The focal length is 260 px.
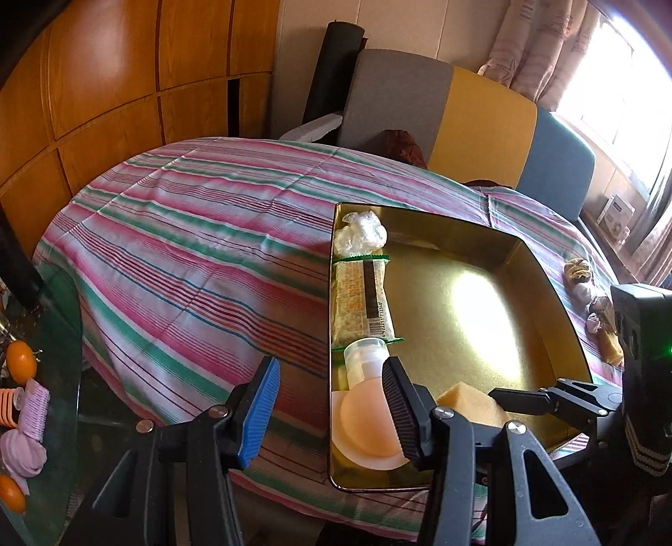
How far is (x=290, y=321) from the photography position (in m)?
0.233

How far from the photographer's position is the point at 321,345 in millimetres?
221

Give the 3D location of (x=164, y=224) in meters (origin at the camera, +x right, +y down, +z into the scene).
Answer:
(-0.238, -0.099, 0.307)

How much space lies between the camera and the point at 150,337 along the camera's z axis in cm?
19.8

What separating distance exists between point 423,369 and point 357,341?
76 millimetres

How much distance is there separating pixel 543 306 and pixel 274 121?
1.475 metres

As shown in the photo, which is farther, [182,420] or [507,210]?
[507,210]

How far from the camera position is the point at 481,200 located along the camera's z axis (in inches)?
18.10

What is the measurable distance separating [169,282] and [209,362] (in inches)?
4.52

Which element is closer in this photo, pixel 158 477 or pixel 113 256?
pixel 158 477

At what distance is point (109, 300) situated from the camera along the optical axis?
21.3 cm

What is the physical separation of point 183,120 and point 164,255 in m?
0.783

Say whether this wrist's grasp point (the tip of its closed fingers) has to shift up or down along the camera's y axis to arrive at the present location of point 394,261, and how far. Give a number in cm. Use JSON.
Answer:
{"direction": "up", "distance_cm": 7.3}

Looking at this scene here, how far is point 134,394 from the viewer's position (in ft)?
0.535

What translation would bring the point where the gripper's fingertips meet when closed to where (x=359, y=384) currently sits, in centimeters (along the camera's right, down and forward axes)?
(2.0, 2.6, 3.3)

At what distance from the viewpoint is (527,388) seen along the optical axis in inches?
8.10

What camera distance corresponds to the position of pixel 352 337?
7.95 inches

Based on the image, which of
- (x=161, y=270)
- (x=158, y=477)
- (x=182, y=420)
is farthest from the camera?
(x=161, y=270)

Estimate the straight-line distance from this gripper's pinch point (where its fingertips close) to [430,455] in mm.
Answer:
75

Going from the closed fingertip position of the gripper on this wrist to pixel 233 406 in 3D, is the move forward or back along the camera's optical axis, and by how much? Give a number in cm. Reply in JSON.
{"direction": "back", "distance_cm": 4.9}

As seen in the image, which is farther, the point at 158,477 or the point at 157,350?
the point at 157,350

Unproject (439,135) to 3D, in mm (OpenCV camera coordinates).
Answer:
(415, -601, 788)

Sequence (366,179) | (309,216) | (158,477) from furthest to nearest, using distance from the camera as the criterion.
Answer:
(366,179), (309,216), (158,477)

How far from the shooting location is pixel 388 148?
2.714 feet

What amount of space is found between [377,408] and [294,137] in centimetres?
70.4

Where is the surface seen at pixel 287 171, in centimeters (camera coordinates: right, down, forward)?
(-7.8, -22.0, 42.7)

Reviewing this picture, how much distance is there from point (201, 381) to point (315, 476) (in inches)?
4.53
